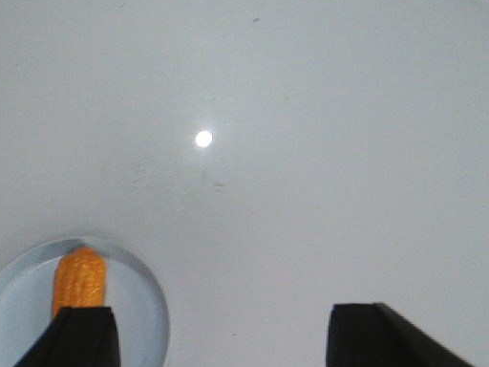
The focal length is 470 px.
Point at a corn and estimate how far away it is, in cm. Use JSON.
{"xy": [82, 268], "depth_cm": 43.9}
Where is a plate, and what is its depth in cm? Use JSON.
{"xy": [11, 315], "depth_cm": 45.5}
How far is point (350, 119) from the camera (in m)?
0.55
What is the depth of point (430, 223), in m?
0.51
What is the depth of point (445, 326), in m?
0.48
